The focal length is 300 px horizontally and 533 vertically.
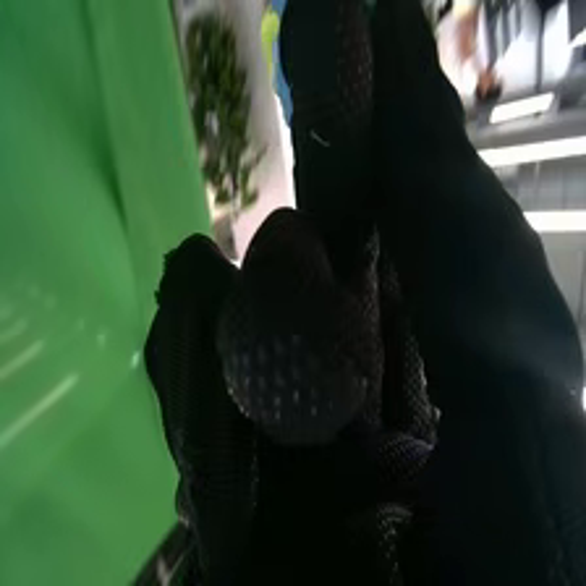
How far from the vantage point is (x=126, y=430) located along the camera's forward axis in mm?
1174

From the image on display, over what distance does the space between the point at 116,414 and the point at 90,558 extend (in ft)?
0.969

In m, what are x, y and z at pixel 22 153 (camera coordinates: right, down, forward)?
(-0.816, -0.231, 0.874)

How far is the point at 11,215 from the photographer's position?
0.864 m

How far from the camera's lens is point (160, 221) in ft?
4.048

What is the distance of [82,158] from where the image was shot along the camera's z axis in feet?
3.280

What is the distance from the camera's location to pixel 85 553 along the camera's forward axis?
105.8 centimetres

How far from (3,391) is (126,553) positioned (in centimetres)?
56.4

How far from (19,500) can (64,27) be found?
848mm

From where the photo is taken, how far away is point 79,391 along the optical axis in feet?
3.375

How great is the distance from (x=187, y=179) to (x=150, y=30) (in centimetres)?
35.7

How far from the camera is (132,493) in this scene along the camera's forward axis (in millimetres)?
1203

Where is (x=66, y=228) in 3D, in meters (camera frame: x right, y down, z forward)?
(-0.762, -0.116, 0.974)

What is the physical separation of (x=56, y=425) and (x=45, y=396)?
0.065 m

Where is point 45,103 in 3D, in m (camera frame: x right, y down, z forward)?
(-0.780, -0.329, 0.913)

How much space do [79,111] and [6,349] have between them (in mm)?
472

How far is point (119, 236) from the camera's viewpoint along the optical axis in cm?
111.0

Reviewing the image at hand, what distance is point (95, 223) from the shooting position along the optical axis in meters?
1.043
